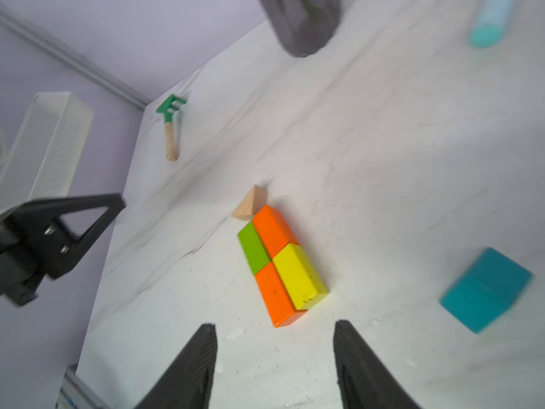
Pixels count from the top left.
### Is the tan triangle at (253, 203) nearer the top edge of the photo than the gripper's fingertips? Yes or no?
Yes.

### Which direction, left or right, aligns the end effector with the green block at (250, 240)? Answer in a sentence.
To bring the tool in line with the green block at (250, 240), nudge it left.

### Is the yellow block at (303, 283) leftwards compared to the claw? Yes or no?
No.

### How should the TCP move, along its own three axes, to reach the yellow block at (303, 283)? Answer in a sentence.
Measured from the fingertips in the tool frame, the yellow block at (303, 283) lies 3.0 centimetres to the right, 9.0 centimetres down and 11.8 centimetres forward.

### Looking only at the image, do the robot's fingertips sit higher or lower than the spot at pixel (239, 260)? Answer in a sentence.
In the image, the robot's fingertips appear lower than the spot at pixel (239, 260).

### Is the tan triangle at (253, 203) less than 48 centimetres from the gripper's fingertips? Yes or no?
Yes.

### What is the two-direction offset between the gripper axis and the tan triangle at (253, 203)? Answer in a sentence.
In the gripper's own frame, pointing the fingers straight at the tan triangle at (253, 203) calls for a shift of 2.9 centimetres to the left and 5.4 centimetres down.

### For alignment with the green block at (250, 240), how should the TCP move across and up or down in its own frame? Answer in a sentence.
The in-plane displacement from the gripper axis to the green block at (250, 240) amounts to 3.1 centimetres to the left and 8.7 centimetres down.

